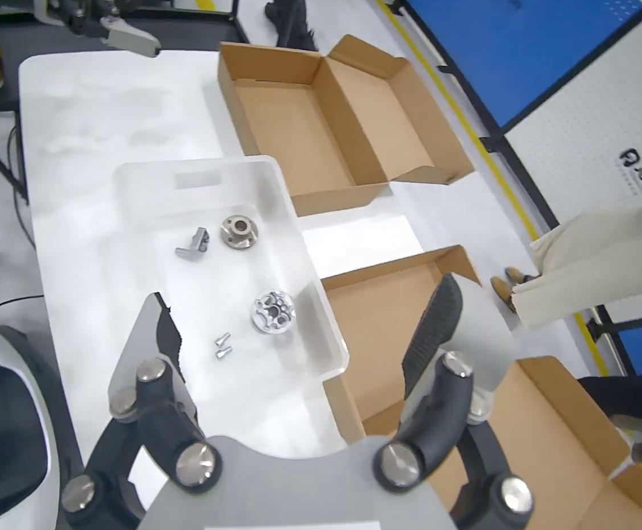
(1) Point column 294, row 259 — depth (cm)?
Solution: Approximately 37.8 cm
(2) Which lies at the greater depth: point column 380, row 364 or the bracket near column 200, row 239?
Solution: Point column 380, row 364
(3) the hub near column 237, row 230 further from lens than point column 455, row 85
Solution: No
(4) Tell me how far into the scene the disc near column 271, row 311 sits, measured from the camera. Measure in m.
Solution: Approximately 0.394 m
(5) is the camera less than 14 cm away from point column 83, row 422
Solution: No
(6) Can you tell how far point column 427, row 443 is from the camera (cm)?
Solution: Approximately 6.3 cm
